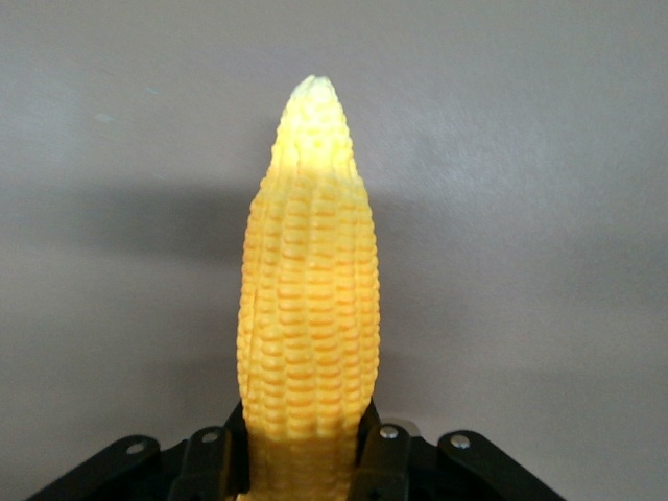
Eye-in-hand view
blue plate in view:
No.
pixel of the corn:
(309, 312)
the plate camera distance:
Not found.
